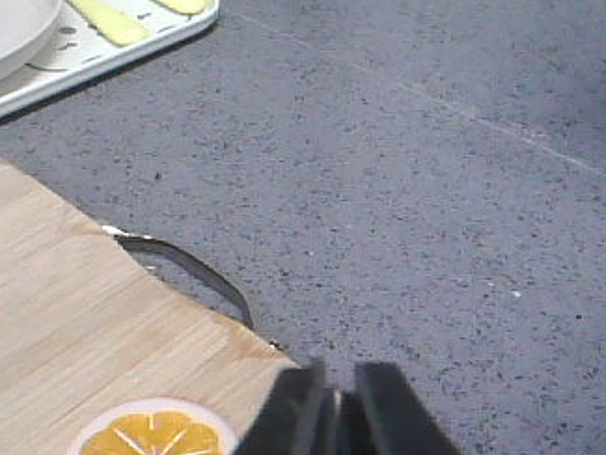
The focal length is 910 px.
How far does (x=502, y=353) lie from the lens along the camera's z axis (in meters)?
0.371

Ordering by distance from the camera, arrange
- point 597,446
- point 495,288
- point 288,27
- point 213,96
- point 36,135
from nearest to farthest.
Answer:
point 597,446 → point 495,288 → point 36,135 → point 213,96 → point 288,27

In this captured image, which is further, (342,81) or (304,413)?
(342,81)

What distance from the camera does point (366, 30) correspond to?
1.894 feet

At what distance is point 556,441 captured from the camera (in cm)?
33.9

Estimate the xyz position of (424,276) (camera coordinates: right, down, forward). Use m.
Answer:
(0.054, 0.022, 0.405)

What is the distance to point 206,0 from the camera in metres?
0.577

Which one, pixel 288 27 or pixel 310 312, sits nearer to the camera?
pixel 310 312

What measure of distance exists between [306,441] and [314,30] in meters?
0.500

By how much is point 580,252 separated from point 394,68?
0.590 ft

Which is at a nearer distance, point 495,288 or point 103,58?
point 495,288

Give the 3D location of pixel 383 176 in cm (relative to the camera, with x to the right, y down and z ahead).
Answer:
(4.1, -2.6, 46.1)

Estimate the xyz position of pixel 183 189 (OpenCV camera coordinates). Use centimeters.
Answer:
(-5.8, -1.9, 44.8)

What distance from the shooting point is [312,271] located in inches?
15.99

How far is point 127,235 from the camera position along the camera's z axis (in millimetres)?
417

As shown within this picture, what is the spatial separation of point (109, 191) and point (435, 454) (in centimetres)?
36.9

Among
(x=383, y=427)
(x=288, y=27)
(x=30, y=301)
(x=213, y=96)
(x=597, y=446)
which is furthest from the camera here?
(x=288, y=27)

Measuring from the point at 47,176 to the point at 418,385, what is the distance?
0.215 metres

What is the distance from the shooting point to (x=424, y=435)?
0.327 ft

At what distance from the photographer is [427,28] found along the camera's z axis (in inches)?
22.93

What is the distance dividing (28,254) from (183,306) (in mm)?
73

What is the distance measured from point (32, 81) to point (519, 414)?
0.324 metres

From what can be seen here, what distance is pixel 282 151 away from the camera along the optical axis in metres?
0.474
